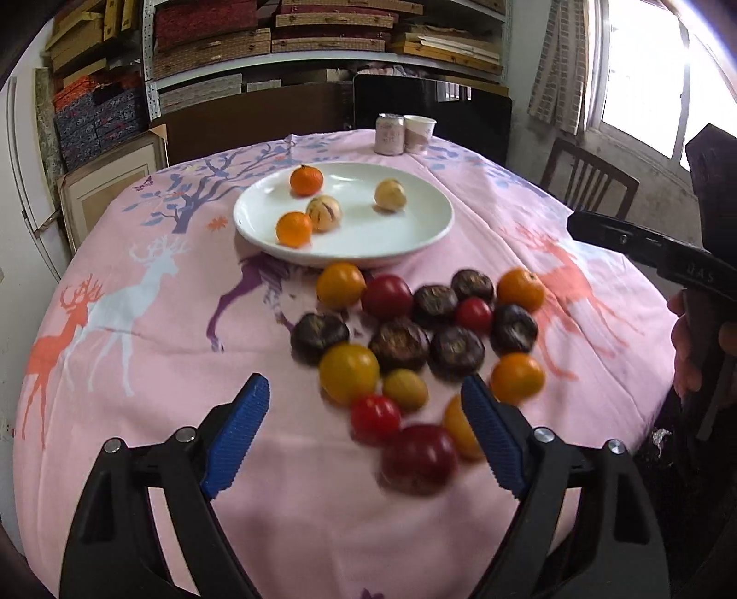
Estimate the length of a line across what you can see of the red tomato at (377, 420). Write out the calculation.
Real size: about 2.8 cm
Edge pixels: (350, 425), (401, 416)
Apparent size = sqrt((401 - 350)^2 + (425 - 416)^2) = 52 px
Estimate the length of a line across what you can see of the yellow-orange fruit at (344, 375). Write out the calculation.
Real size: about 3.8 cm
Edge pixels: (321, 388), (376, 358)
Apparent size = sqrt((376 - 321)^2 + (388 - 358)^2) = 63 px
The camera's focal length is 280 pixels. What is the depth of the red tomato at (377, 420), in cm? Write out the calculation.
Depth = focal length * real size / apparent size = 280 * 2.8 / 52 = 15.1 cm
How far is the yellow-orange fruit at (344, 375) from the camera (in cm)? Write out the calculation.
Depth = focal length * real size / apparent size = 280 * 3.8 / 63 = 16.9 cm
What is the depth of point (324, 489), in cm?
13.1
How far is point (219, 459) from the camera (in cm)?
6.6
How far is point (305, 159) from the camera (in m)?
0.52
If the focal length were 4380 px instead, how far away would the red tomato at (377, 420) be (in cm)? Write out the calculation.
Depth = focal length * real size / apparent size = 4380 * 2.8 / 52 = 235.8 cm
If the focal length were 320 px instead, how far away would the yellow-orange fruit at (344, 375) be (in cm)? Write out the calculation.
Depth = focal length * real size / apparent size = 320 * 3.8 / 63 = 19.3 cm
